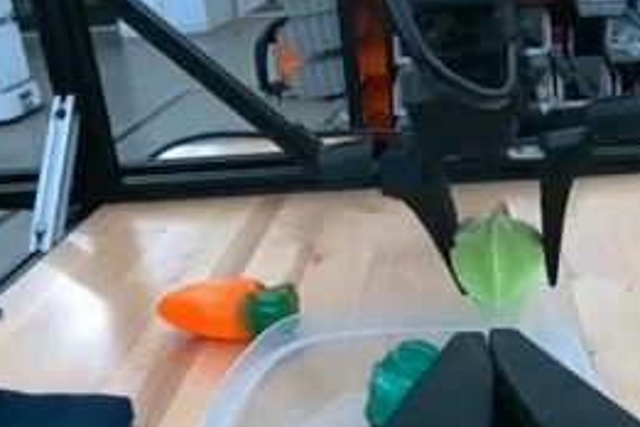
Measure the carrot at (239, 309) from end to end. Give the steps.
Actual size ≈ 9.4 cm
Edges: (158, 309), (297, 309)
Apparent size = 297 - 158 = 139 px
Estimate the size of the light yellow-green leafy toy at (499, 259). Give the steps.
Actual size ≈ 5.4 cm
Edges: (480, 219), (520, 301)
Apparent size = √((520 - 480)² + (301 - 219)²) = 91 px
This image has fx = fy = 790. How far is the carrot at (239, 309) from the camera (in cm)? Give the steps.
Distance = focal length · actual size / apparent size = 790 · 9.4 / 139 = 53.4 cm
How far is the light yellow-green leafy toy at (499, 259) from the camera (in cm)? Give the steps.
Distance = focal length · actual size / apparent size = 790 · 5.4 / 91 = 46.9 cm
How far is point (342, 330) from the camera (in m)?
0.448
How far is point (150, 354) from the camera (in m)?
0.512
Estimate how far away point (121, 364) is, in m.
0.501
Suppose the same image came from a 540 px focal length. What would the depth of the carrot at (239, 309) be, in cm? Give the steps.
Distance = focal length · actual size / apparent size = 540 · 9.4 / 139 = 36.5 cm
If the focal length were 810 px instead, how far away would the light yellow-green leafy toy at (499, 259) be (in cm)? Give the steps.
Distance = focal length · actual size / apparent size = 810 · 5.4 / 91 = 48.1 cm
